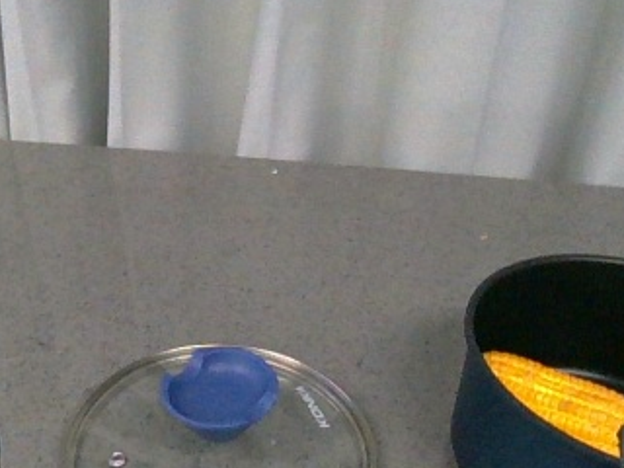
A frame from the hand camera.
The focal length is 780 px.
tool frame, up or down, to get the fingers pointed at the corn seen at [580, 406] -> Down.
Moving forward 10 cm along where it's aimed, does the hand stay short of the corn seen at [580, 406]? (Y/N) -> Y.
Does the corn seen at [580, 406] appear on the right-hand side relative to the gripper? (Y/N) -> Y.
